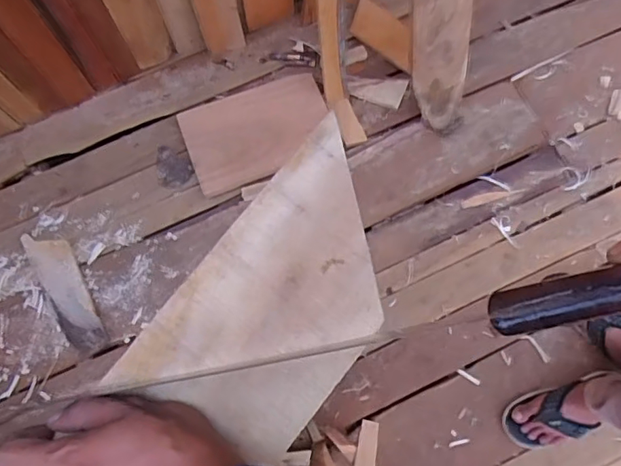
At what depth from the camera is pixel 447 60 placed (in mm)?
1086

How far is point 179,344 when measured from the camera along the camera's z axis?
0.345 meters

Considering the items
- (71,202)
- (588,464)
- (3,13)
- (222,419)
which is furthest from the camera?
(71,202)

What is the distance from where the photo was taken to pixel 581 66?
4.078 feet

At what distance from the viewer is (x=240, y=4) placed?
1172 millimetres

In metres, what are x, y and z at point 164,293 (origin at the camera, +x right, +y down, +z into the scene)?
(-0.319, 0.132, 1.142)

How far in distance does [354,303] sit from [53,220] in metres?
1.024

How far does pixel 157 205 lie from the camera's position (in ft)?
3.867

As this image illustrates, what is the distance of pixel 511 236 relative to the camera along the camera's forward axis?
1.159 metres

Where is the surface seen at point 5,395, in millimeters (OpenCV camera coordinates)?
(-630, 335, 1084)

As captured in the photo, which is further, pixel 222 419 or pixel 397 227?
pixel 397 227

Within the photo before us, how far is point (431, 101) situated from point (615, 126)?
442 mm

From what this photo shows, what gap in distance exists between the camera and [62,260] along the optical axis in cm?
115.1

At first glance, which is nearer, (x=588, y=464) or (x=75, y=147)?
(x=588, y=464)

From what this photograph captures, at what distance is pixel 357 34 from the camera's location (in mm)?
1240

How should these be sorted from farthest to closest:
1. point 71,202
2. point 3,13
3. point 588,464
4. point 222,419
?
point 71,202
point 588,464
point 3,13
point 222,419

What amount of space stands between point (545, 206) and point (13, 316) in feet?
3.900

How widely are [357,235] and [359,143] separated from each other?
34.68 inches

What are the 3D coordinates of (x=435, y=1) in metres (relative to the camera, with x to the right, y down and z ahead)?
(0.228, -0.425, 0.961)

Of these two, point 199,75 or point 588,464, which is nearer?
point 588,464

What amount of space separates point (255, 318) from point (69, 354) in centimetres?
91.2

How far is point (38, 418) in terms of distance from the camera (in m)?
1.083

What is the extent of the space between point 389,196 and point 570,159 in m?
0.418
